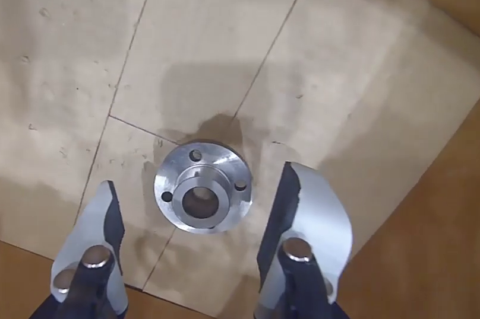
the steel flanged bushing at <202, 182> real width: 5.3cm.
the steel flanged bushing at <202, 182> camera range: 14.8cm.
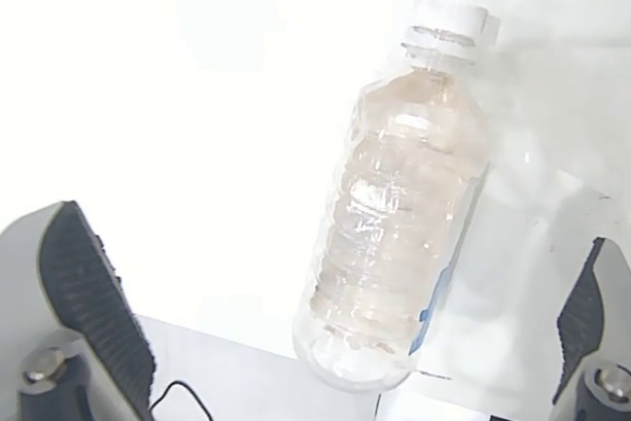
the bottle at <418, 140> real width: 6.0cm.
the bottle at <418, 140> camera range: 19.6cm.
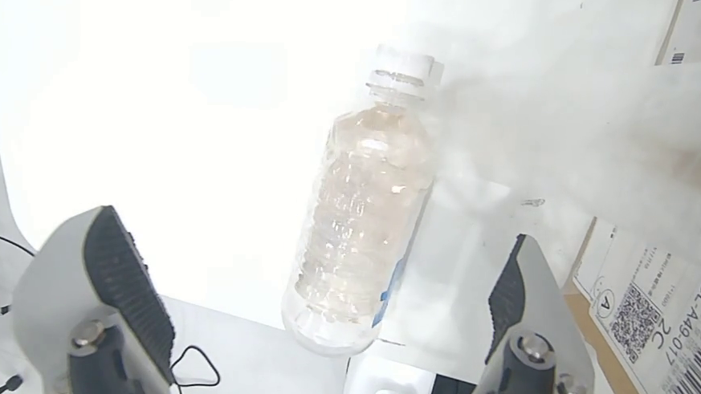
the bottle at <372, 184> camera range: 19.9cm.
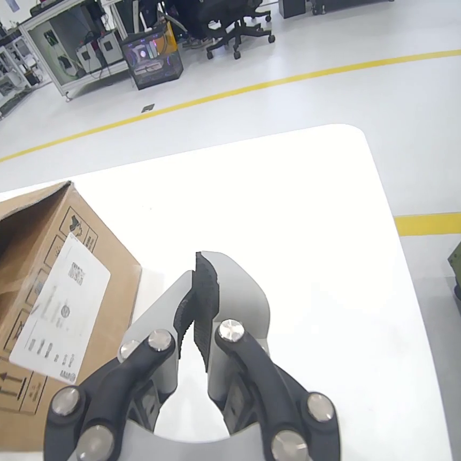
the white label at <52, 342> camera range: 22.0cm.
